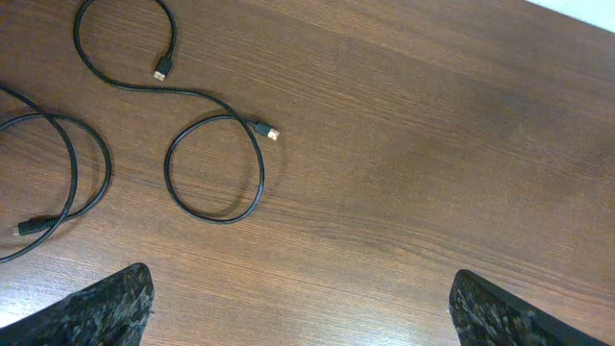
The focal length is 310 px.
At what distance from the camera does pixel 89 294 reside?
0.07m

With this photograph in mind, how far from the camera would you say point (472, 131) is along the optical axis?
1.474ft

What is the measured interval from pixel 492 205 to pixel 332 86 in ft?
0.93

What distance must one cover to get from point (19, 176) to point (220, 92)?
0.25 m

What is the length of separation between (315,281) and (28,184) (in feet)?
1.19

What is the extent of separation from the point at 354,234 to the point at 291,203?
0.09 meters

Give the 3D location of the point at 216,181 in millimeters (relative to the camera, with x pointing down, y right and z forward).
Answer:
(9, -116, 394)

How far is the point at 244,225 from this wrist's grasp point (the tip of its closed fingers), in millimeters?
312

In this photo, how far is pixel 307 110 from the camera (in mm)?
418

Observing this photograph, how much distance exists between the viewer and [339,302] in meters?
0.41

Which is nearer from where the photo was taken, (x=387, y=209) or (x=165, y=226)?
(x=165, y=226)

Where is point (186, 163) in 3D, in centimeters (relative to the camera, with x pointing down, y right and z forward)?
(-1.3, -15.3, 39.0)

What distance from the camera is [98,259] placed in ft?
1.21

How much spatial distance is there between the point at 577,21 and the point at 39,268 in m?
0.82

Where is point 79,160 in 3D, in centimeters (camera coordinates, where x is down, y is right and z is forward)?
(-1.6, -27.7, 37.2)

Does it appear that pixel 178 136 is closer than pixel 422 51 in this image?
Yes

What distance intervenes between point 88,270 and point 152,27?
310 millimetres

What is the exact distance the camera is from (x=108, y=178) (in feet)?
1.22

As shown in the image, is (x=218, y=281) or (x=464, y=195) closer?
(x=218, y=281)

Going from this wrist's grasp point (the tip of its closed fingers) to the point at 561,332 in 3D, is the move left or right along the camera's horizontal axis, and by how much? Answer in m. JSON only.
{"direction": "right", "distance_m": 0.051}

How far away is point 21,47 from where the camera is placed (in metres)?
0.37

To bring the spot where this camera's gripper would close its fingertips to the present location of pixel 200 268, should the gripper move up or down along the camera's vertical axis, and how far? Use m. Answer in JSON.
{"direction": "down", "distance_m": 0.083}

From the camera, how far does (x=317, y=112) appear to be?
419 millimetres

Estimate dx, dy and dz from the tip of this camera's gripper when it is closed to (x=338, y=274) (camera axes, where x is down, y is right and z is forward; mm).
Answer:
(98, 40, 312)

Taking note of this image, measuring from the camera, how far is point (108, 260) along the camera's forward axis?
1.211 feet
